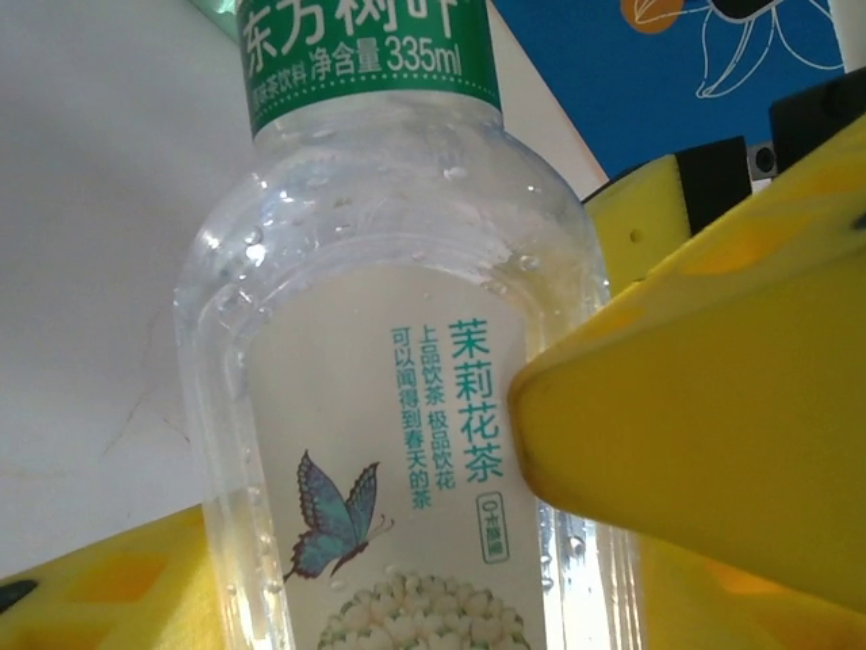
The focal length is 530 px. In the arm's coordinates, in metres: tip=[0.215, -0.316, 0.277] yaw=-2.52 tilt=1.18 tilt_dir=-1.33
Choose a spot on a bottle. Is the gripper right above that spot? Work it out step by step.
Bottle: pixel (391, 406)
Going straight down, the gripper lands at: (90, 618)
Gap right in the image ≈ -0.035 m (measured in the arm's xy plane; from this camera angle, the point appears right of the landing spot)
Gap up in the image ≈ 0.001 m
Image right, in the arm's axes = (cos(yaw), sin(yaw)) = (cos(-2.52), sin(-2.52)) = (-0.813, -0.582)
Image up, in the arm's axes = (-sin(yaw), cos(yaw)) = (0.582, -0.813)
Move = gap right × image right + gap up × image up = -0.035 × (-0.813, -0.582) + 0.001 × (0.582, -0.813) = (0.029, 0.020) m
New position = tip + move = (0.215, -0.316) + (0.029, 0.020) = (0.244, -0.296) m
Length of the move = √(0.029² + 0.020²) = 0.035 m
Lined up (within 0.02 m)? 0.035 ≥ 0.02, so no
